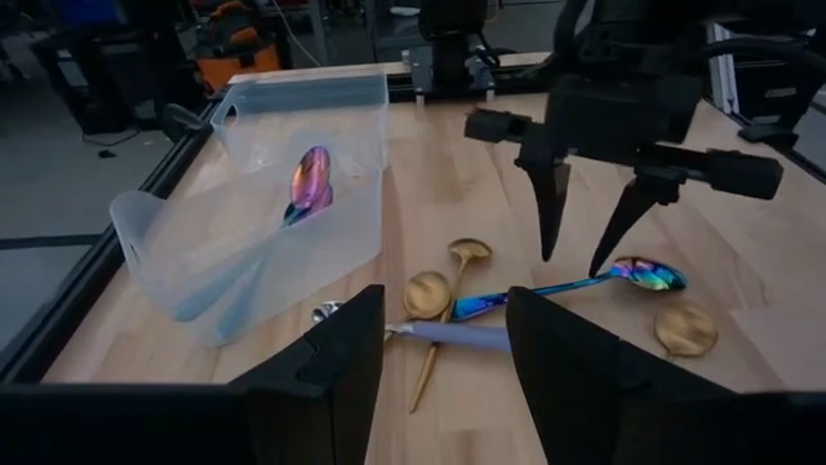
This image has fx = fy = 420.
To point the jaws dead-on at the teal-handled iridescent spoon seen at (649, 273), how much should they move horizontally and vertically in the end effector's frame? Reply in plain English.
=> To line the gripper up with the teal-handled iridescent spoon seen at (649, 273) in its own frame, it should move 7.1 inches to the right and 3.5 inches down.
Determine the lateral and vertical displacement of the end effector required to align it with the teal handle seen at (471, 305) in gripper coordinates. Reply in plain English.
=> To line the gripper up with the teal handle seen at (471, 305) in its own frame, it should move 1.3 inches to the right and 4.3 inches down.
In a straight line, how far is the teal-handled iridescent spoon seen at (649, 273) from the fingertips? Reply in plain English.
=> The fingertips are 11.5 inches from the teal-handled iridescent spoon seen at (649, 273).
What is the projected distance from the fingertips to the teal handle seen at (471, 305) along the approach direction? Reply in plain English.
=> The teal handle seen at (471, 305): 7.8 inches.
